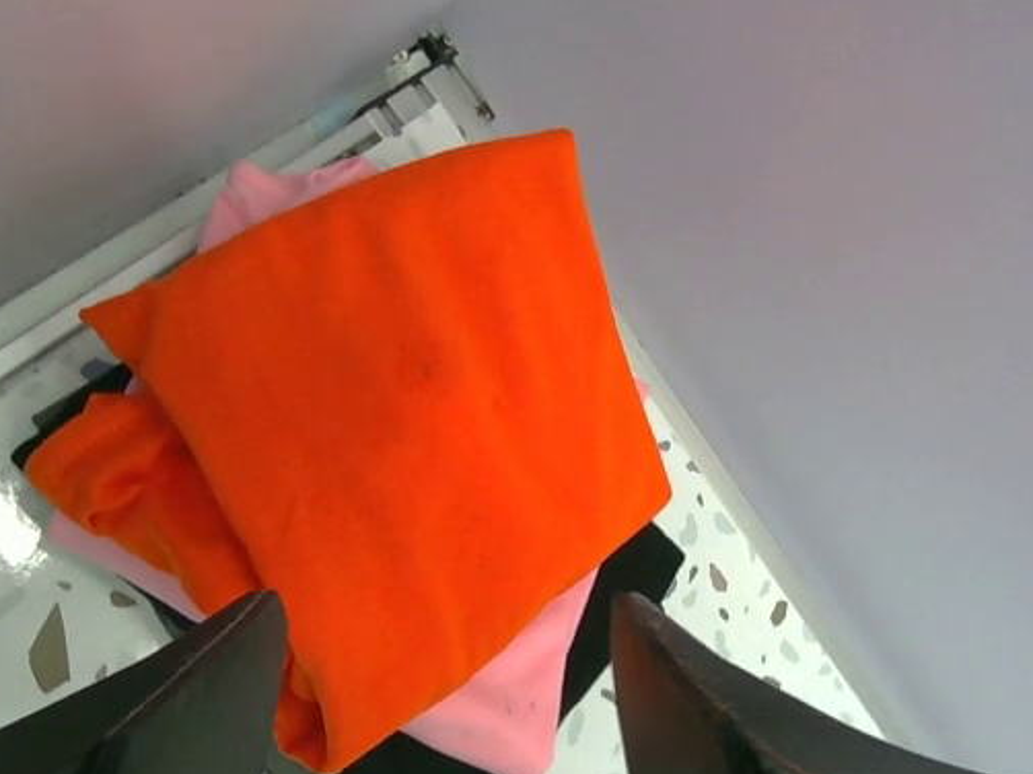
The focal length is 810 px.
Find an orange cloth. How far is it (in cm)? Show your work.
Position in the image: (389, 379)
Edge pixels: (260, 225), (479, 668)
Apparent size = √((479 - 260)² + (668 - 225)²) = 494 px
Actual size ≈ 18.4 cm
Distance = focal length · actual size / apparent size = 810 · 18.4 / 494 = 30.2 cm
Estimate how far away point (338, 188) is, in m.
0.317
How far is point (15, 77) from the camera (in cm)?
19.5
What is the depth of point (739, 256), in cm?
42.4
